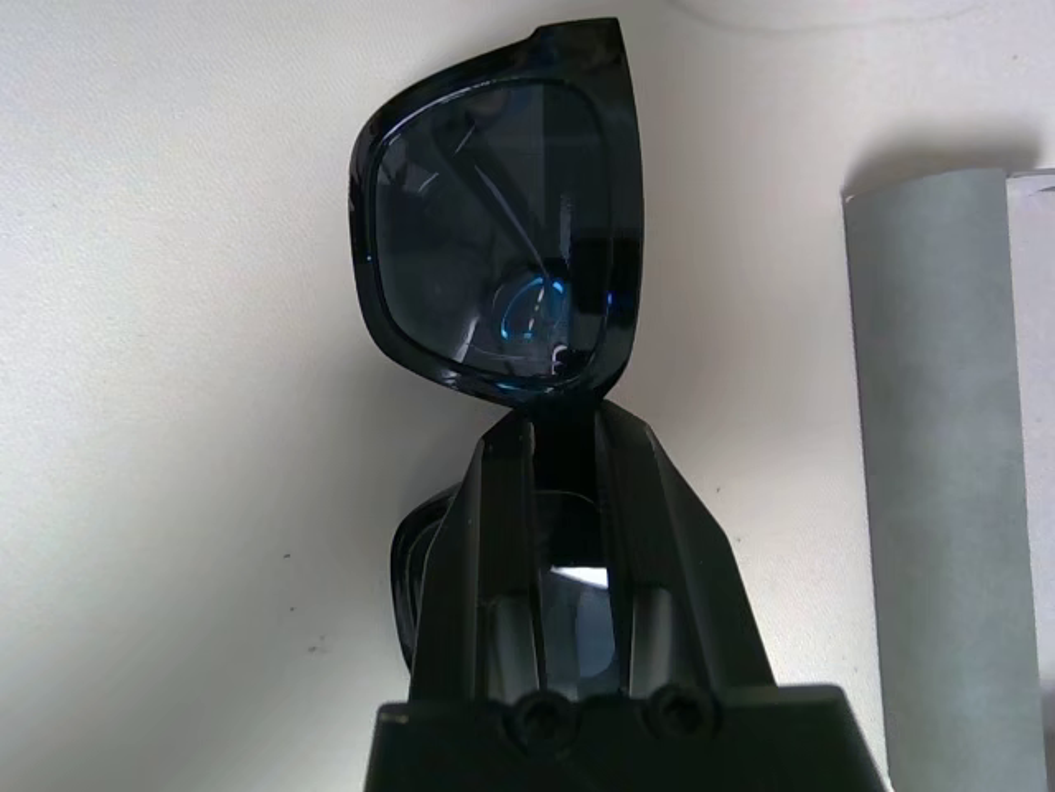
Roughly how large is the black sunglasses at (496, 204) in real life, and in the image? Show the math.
Real size ≈ 6.4 cm
Edges: (480, 56), (518, 406)
Size in the image = √((518 − 480)² + (406 − 56)²) = 352 px
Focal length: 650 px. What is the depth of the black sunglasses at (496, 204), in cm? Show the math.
Depth = focal length × real size / size in the image = 650 × 6.4 / 352 = 11.8 cm
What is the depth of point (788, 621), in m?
0.159
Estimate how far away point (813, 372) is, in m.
0.159
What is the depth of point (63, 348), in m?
0.127
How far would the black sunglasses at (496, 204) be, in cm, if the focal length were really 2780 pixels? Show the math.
Depth = focal length × real size / size in the image = 2780 × 6.4 / 352 = 50.5 cm
